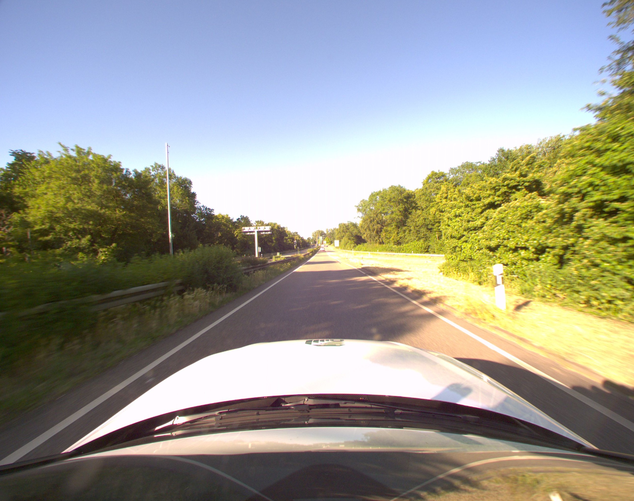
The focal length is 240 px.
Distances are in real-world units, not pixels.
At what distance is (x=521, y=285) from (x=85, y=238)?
2367cm

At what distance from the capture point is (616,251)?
560cm

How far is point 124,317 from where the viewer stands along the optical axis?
452 cm

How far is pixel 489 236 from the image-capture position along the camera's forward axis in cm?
1084

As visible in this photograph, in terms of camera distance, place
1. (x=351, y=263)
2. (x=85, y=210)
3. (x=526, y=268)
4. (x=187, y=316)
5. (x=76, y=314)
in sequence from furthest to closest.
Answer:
(x=351, y=263) > (x=85, y=210) > (x=526, y=268) > (x=187, y=316) > (x=76, y=314)

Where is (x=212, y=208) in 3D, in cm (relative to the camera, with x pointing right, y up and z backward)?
(-3672, 1336, -7987)

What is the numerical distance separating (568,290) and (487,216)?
20.7 feet

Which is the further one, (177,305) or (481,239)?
(481,239)

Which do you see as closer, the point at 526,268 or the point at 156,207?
the point at 526,268

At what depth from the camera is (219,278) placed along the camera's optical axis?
8.01m

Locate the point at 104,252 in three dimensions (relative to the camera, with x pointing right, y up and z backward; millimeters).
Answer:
(-15206, -200, -16632)

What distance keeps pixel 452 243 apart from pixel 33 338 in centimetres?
1680

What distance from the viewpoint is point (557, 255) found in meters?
8.38

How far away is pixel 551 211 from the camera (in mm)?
6664

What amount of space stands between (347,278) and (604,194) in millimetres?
9479

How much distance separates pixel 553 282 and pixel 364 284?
6234 mm

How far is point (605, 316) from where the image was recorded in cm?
554

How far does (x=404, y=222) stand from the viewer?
75.9m

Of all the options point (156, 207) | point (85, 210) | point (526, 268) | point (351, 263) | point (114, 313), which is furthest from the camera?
point (351, 263)

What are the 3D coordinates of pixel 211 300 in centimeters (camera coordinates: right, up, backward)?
(-323, -149, -695)

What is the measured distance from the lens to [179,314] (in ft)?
18.1

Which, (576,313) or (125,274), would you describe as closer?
(125,274)

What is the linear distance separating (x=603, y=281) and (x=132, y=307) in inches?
428
